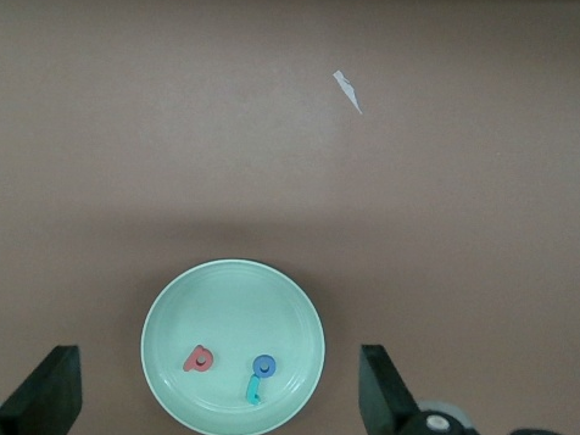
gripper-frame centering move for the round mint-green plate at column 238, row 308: left 0.5 cm and down 11.6 cm
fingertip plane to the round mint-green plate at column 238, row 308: 35.2 cm
